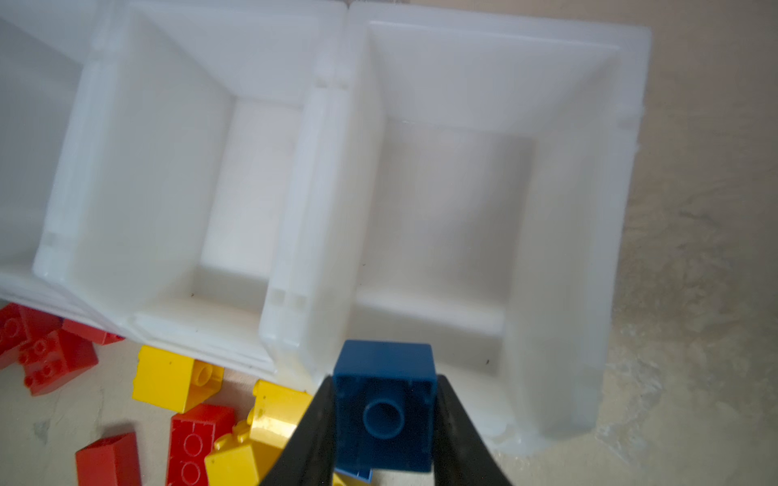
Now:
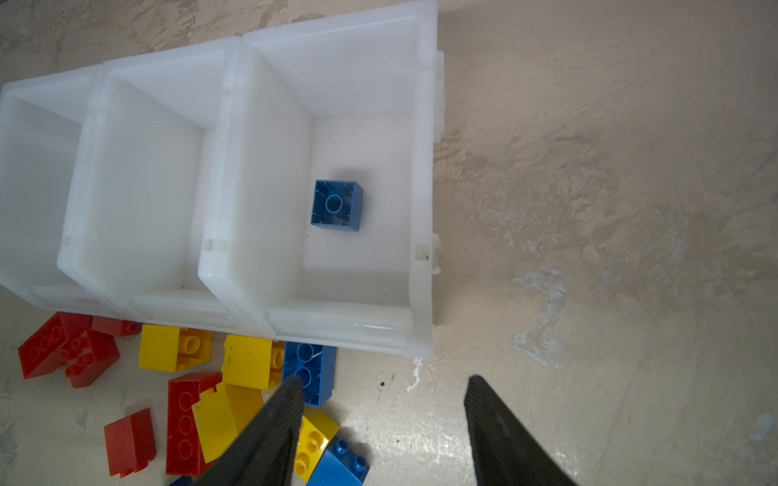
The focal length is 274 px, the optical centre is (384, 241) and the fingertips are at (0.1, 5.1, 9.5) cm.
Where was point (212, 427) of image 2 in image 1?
out of view
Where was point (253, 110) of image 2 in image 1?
[353, 118]
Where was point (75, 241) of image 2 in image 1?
[62, 243]
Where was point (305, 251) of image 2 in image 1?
[359, 283]
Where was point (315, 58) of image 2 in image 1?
[441, 60]
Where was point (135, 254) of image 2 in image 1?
[140, 259]
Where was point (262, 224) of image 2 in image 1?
[336, 266]
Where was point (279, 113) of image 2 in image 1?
[370, 117]
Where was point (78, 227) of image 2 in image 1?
[68, 224]
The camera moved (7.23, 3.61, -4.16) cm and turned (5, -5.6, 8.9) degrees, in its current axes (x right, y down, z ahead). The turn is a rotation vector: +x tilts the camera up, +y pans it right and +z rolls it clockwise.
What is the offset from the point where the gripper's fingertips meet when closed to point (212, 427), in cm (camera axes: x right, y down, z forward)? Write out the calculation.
Same point in image 1: out of view, so can't triangulate
Depth ≈ 20.0 cm
Right of the camera ≈ -12.6 cm
Down from the camera ≈ 12.7 cm
From the fingertips = (right, down, depth) - fingertips = (-12.6, 12.7, 20.0) - (0.1, 5.1, 9.5) = (-12.7, 7.6, 10.5) cm
Between the fingers? no
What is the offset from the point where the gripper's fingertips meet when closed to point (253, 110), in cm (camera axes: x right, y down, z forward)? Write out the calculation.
Same point in image 1: (353, 118)
Lens distortion: small
With the camera's turn undone = (353, 118) rotated by (-5, 5.6, -8.9) degrees = (364, 151)
Shift in x = 364 - 253 = 111 px
Pixels from centre = 364 - 384 = -20 px
Depth = (focal length * move right - pixels from centre * move ahead) / shift = (274 * 7.23 - (-20) * (-4.16)) / 111 = (1981.02 - 83.2) / 111 = 1897.82 / 111 = 17.1 cm
Right of the camera ≈ -8.2 cm
Down from the camera ≈ -7.6 cm
From the fingertips = (right, down, depth) - fingertips = (-8.2, -7.6, 17.1) - (0.1, 5.1, 9.5) = (-8.3, -12.7, 7.6) cm
Between the fingers? no
